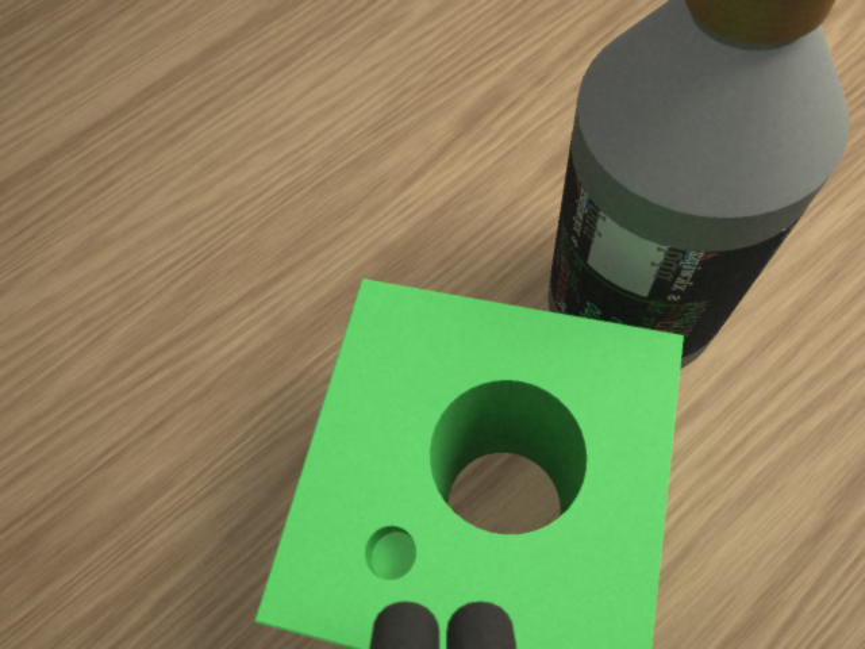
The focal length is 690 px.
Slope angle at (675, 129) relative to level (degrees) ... 57°
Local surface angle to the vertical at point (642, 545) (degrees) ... 90°
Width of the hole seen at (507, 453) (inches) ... 1.6 inches
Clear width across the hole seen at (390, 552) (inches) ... 0.5 inches
